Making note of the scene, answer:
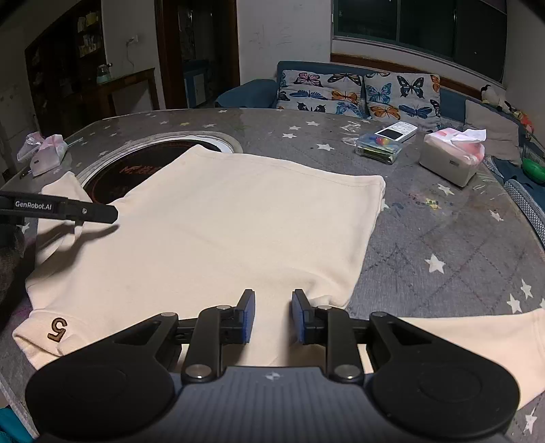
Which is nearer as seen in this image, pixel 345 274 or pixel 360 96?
pixel 345 274

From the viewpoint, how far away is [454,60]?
167.6 cm

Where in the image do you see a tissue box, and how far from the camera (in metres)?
(450, 158), 0.290 metres

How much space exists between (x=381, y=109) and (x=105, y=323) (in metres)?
1.940

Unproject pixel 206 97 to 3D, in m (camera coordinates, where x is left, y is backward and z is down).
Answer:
(0.965, -3.217, -2.017)

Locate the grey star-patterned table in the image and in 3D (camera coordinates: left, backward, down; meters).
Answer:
(443, 238), at (-0.177, -0.219, 0.002)

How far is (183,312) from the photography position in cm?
16.2

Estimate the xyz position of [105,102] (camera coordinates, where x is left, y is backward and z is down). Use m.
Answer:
(1.464, -1.628, -1.168)

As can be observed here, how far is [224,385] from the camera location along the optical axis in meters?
0.050

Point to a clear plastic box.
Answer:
(378, 146)

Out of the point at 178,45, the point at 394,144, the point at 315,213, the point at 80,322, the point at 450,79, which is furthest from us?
the point at 178,45

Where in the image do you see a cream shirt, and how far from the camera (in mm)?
(218,231), 224 mm

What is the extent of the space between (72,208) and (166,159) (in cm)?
22.7

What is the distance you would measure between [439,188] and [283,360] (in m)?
0.308

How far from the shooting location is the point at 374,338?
0.076 m

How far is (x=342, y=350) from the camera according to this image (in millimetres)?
65

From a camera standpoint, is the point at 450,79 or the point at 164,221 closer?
the point at 164,221

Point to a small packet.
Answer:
(44, 153)

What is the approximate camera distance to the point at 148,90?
6.962 ft

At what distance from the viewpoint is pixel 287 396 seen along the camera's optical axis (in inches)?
1.82

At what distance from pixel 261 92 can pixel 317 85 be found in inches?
18.06

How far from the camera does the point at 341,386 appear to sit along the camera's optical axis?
49 mm
